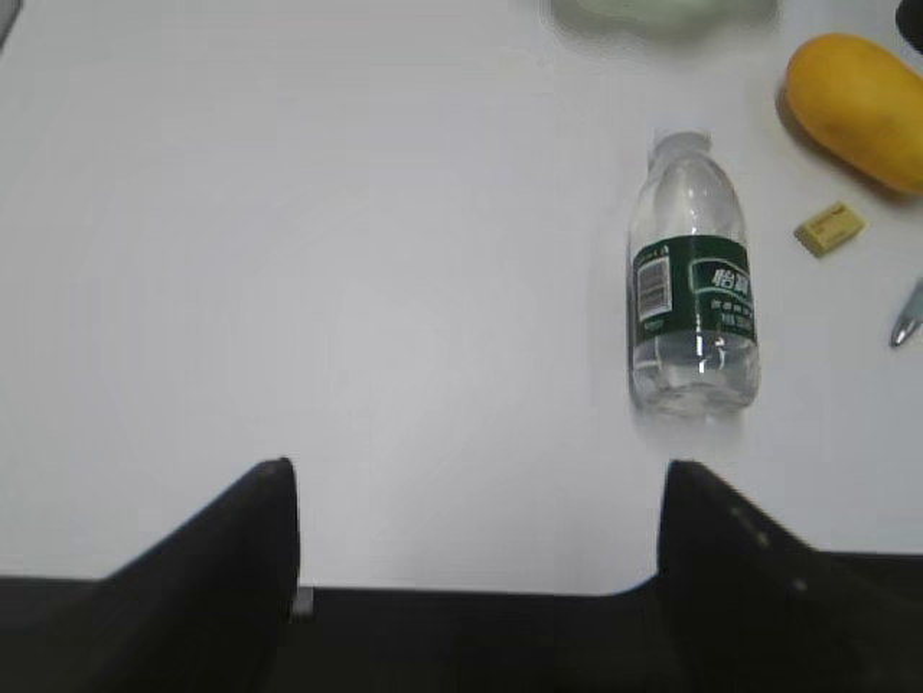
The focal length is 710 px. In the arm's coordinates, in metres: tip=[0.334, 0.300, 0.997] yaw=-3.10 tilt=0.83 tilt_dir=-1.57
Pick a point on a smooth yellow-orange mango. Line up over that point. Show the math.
Smooth yellow-orange mango: pixel (854, 94)
Where the gripper would land: (440, 625)
Offset right in the image ≈ 0.234 m
Offset up in the image ≈ 0.288 m
Image right, in the arm's axes = (cos(yaw), sin(yaw)) = (cos(-3.10), sin(-3.10)) = (-0.999, -0.042)
Image up, in the arm's axes = (-sin(yaw), cos(yaw)) = (0.042, -0.999)
Move = offset right × image right + offset up × image up = 0.234 × (-0.999, -0.042) + 0.288 × (0.042, -0.999) = (-0.222, -0.298) m
New position = tip + move = (0.334, 0.300) + (-0.222, -0.298) = (0.112, 0.002) m
Distance to move = √((-0.222)² + (-0.298)²) = 0.372 m
Lined up already (within 0.02 m)? 0.372 ≥ 0.02, so no
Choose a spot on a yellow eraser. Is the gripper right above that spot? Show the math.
Yellow eraser: pixel (838, 224)
Where the gripper would land: (440, 625)
Offset right in the image ≈ 0.227 m
Offset up in the image ≈ 0.220 m
Image right, in the arm's axes = (cos(yaw), sin(yaw)) = (cos(-3.10), sin(-3.10)) = (-0.999, -0.042)
Image up, in the arm's axes = (-sin(yaw), cos(yaw)) = (0.042, -0.999)
Move = offset right × image right + offset up × image up = 0.227 × (-0.999, -0.042) + 0.220 × (0.042, -0.999) = (-0.218, -0.229) m
New position = tip + move = (0.334, 0.300) + (-0.218, -0.229) = (0.116, 0.071) m
Distance to move = √((-0.218)² + (-0.229)²) = 0.316 m
Lined up (within 0.02 m)? 0.316 ≥ 0.02, so no
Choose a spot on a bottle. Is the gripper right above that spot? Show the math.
Bottle: pixel (690, 292)
Where the gripper would land: (440, 625)
Offset right in the image ≈ 0.117 m
Offset up in the image ≈ 0.147 m
Image right, in the arm's axes = (cos(yaw), sin(yaw)) = (cos(-3.10), sin(-3.10)) = (-0.999, -0.042)
Image up, in the arm's axes = (-sin(yaw), cos(yaw)) = (0.042, -0.999)
Move = offset right × image right + offset up × image up = 0.117 × (-0.999, -0.042) + 0.147 × (0.042, -0.999) = (-0.111, -0.152) m
New position = tip + move = (0.334, 0.300) + (-0.111, -0.152) = (0.223, 0.148) m
Distance to move = √((-0.111)² + (-0.152)²) = 0.188 m
Lined up (within 0.02 m)? 0.188 ≥ 0.02, so no
